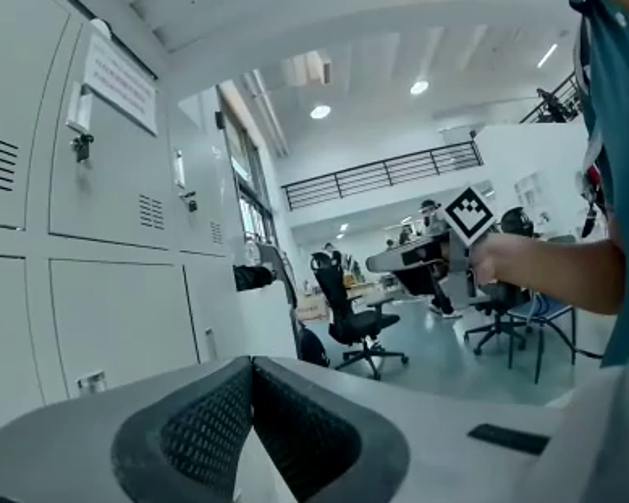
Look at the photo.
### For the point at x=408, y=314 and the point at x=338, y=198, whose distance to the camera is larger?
the point at x=338, y=198

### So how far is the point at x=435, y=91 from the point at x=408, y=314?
about 6.06 meters

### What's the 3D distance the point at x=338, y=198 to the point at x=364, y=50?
about 3.62 meters

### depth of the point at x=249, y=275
about 0.84 meters

